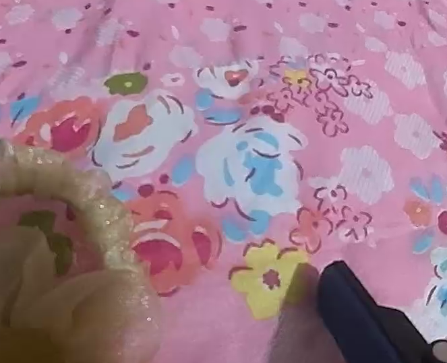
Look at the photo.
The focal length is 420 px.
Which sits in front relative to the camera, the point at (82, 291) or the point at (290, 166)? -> Weighing the point at (82, 291) against the point at (290, 166) for camera distance, the nearer is the point at (82, 291).
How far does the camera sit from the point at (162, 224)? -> Relative to the camera, the point at (162, 224) sits at a depth of 125 mm.
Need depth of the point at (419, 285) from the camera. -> The point at (419, 285) sits 132 mm from the camera.
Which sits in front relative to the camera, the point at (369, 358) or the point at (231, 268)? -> In this photo, of the point at (369, 358) and the point at (231, 268), the one closer to the camera is the point at (369, 358).
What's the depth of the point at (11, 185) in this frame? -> The point at (11, 185) lies at roughly 107 mm from the camera.
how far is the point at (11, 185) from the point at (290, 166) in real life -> The vector from the point at (290, 166) to the point at (11, 185) has a length of 93 mm.
